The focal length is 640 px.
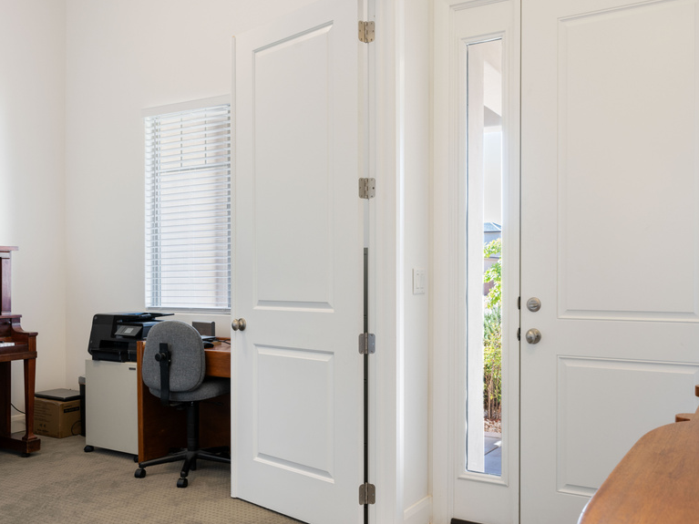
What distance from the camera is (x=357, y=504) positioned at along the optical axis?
2.50 m

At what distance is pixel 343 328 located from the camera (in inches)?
101

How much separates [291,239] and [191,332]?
0.90m

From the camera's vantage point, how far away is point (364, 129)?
2.53 metres

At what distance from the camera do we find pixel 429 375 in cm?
271

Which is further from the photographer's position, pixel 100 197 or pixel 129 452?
pixel 100 197

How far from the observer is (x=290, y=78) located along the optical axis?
280cm

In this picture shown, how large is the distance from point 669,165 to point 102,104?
386cm

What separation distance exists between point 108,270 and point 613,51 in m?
3.60

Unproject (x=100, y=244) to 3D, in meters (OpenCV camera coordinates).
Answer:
(-1.79, -0.12, 4.63)

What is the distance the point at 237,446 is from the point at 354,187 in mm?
1377

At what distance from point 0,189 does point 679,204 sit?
4236 mm

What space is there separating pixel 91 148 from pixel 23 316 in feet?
4.27

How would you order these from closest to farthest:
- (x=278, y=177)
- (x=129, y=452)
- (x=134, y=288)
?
1. (x=278, y=177)
2. (x=129, y=452)
3. (x=134, y=288)

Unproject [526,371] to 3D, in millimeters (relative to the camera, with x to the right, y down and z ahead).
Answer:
(708, 437, 2518)

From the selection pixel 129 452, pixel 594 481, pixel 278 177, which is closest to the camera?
pixel 594 481

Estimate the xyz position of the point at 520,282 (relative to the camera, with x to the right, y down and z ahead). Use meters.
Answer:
(0.69, 0.08, 2.54)

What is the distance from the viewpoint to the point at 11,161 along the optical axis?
14.9ft

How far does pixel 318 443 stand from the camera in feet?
8.70

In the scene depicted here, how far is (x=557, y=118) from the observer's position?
247 cm

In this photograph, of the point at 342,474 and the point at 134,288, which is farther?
the point at 134,288

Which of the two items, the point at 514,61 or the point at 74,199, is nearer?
the point at 514,61

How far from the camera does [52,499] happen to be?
308 cm
